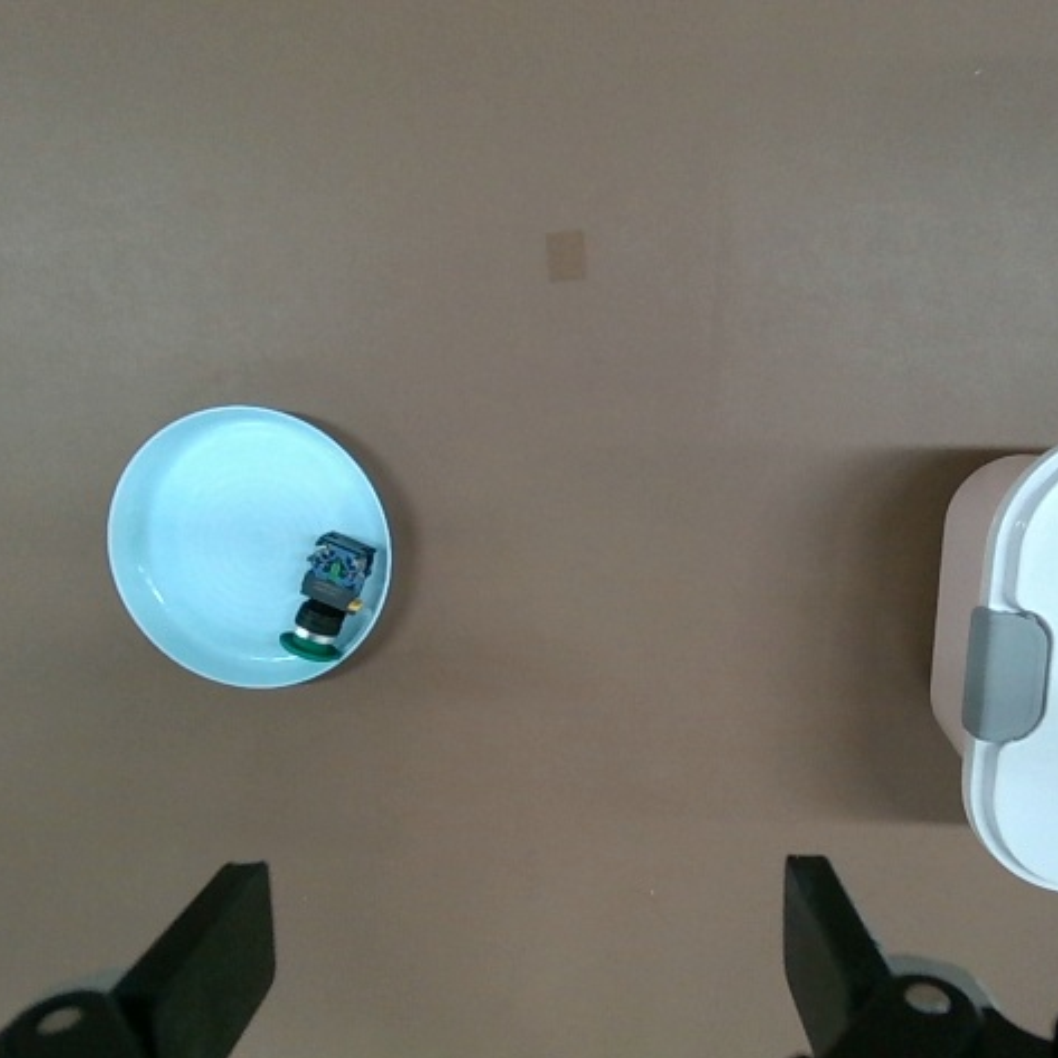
**Question:** Measure the width of the blue plate at (202,562) from the image. Report lengths in inches. Number only.
**Answer:** 7

**Question:** How distant is the blue plate at (202,562) from the grey clip at (1007,672)? Report lengths in inches. Number only.
**Answer:** 19

